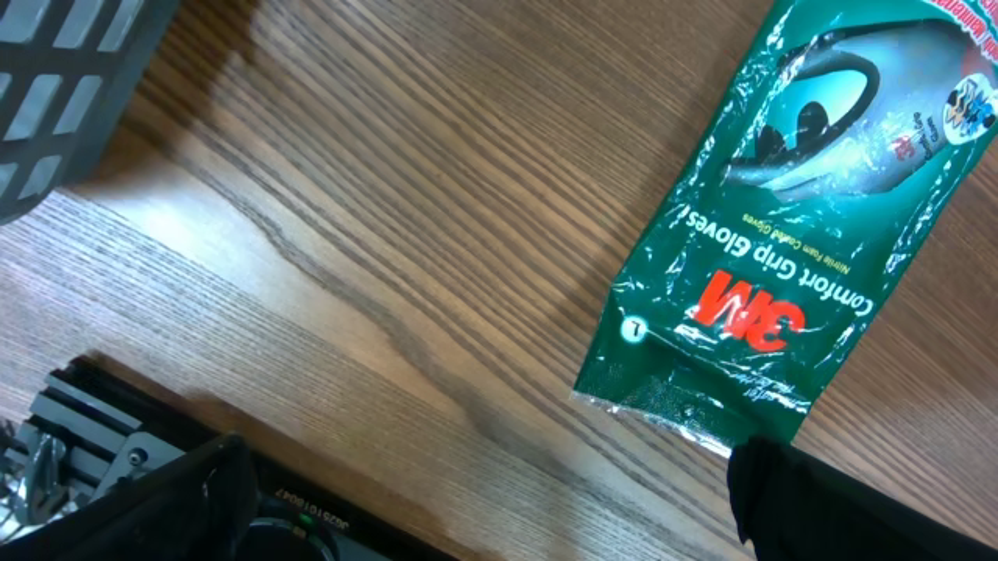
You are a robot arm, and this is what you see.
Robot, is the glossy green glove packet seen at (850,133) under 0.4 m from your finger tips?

Yes

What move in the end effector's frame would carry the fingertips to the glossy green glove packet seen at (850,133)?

0.165 m to the right, 0.032 m up, 0.172 m forward

